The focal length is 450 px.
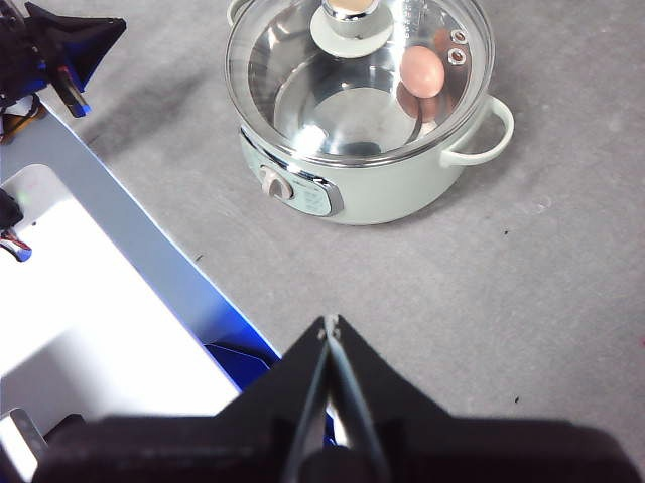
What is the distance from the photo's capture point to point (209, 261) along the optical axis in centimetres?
49.4

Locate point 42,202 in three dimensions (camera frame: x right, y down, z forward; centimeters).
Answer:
(-33.7, -4.4, 53.6)

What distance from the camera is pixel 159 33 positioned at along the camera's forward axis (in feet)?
2.071

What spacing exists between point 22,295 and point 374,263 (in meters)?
0.379

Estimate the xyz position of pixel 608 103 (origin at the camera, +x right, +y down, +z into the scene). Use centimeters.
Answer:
(31.8, -15.7, 52.3)

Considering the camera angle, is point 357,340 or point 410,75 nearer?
point 357,340

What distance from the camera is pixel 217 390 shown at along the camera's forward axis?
437 mm

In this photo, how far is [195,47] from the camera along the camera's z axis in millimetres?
616

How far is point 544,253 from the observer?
0.464 m

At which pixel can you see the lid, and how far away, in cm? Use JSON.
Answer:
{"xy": [358, 75], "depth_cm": 52.6}

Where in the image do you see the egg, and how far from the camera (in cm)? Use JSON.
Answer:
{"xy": [423, 70], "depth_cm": 45.4}

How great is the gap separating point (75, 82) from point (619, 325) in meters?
0.584

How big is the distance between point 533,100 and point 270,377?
542 millimetres

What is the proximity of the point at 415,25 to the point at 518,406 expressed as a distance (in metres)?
0.372

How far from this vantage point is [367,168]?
370 mm

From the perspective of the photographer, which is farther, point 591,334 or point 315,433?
point 591,334

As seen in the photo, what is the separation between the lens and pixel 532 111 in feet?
1.735

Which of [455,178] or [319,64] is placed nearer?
[455,178]

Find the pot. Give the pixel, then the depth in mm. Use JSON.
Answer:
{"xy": [383, 185], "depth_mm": 395}

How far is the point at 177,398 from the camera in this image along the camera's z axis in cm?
43.6
